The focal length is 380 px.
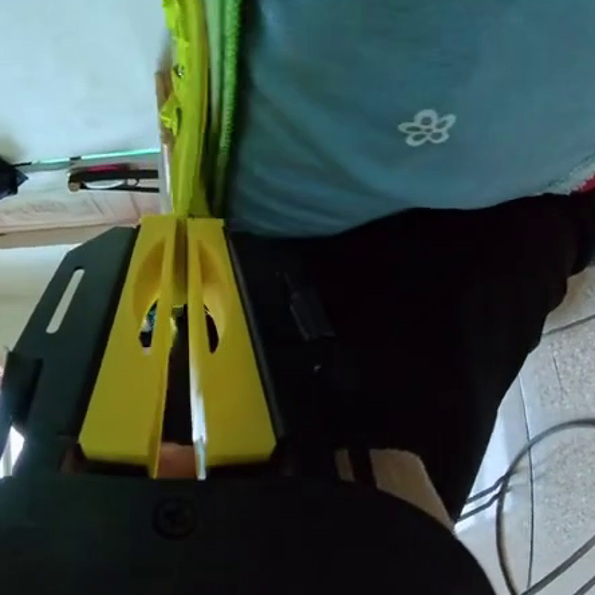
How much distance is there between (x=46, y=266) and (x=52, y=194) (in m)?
1.443

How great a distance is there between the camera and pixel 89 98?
1740mm

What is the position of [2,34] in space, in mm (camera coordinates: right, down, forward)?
(-1368, -1272, 1125)

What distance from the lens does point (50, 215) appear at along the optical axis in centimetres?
295.3

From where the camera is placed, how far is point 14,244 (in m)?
3.154

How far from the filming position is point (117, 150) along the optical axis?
226.1 cm

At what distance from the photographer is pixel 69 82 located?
61.94 inches

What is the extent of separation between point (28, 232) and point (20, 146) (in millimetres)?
1643

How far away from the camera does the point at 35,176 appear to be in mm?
2205

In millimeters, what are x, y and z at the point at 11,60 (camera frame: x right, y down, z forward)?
(-1426, -1217, 1291)

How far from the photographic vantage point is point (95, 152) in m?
2.201

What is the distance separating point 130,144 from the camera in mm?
2237

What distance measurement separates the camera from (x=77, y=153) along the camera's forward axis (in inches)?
85.01

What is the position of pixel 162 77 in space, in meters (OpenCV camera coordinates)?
(-0.632, -1.106, 1.592)
